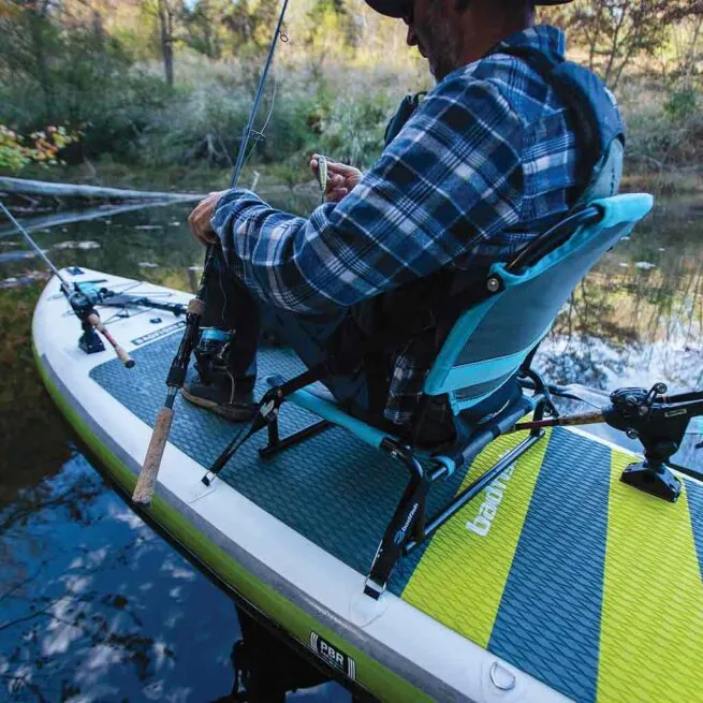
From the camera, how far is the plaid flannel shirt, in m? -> 1.014
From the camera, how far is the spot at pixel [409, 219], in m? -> 1.025
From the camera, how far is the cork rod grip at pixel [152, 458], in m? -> 1.293
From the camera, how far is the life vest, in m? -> 1.110
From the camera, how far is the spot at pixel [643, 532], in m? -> 1.397
